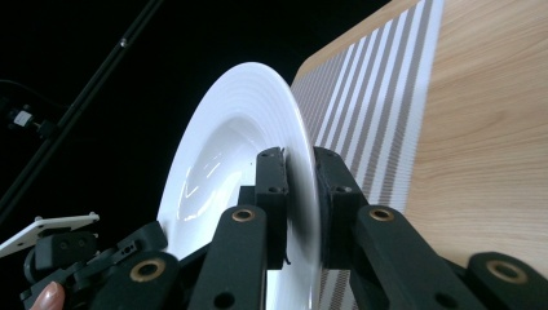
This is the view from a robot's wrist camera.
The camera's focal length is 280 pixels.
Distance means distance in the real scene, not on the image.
Input: Give an estimate of the distance between the spot at [362, 36] and the spot at [363, 48].
Output: Roughly 3.3 centimetres.
Input: Could you estimate how far the spot at [279, 154] is from the camera?
Output: Roughly 10.2 centimetres.
Input: How far off is the spot at [363, 48] from whoever took this picture?
Output: Roughly 39.5 centimetres.
Input: From this vantage point, how far off is the spot at [185, 116]?
Output: Roughly 109.5 centimetres.
Input: how far apart the spot at [459, 35] and the spot at [279, 154]
Output: Roughly 25.4 centimetres.
Input: Need depth of the spot at [491, 17] from the camera.
Output: Roughly 23.6 centimetres.
